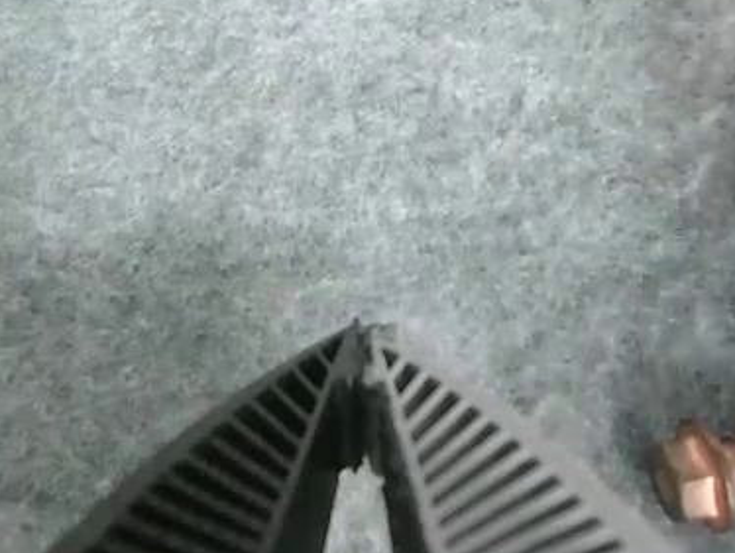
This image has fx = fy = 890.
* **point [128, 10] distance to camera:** 21 cm
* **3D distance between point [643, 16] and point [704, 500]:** 11 cm
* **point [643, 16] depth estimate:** 20 cm
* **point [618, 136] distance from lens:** 19 cm
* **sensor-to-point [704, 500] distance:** 16 cm
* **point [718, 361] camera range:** 18 cm
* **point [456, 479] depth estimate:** 10 cm
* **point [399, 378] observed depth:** 12 cm
